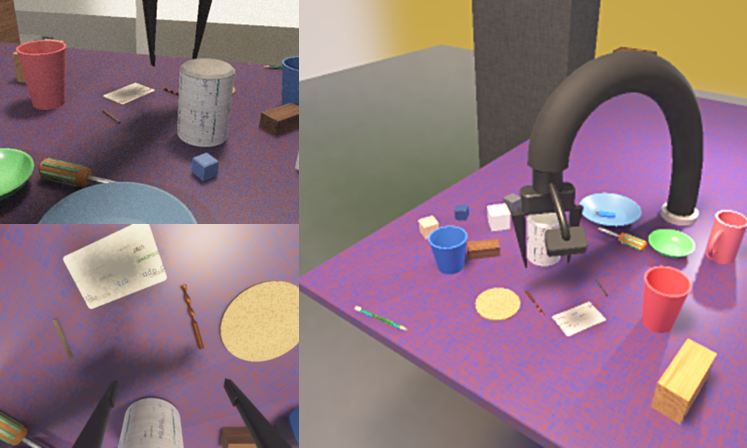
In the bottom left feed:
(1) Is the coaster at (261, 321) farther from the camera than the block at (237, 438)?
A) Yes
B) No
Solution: B)
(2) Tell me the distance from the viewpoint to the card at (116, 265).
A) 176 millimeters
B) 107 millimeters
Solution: A)
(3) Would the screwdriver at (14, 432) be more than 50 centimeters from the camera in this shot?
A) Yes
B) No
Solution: B)
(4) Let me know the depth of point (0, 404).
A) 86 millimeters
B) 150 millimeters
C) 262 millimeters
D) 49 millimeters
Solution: C)
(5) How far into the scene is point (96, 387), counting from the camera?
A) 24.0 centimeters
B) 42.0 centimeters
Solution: A)
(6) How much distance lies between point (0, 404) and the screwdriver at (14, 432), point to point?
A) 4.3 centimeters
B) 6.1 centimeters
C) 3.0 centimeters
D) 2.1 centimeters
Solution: A)
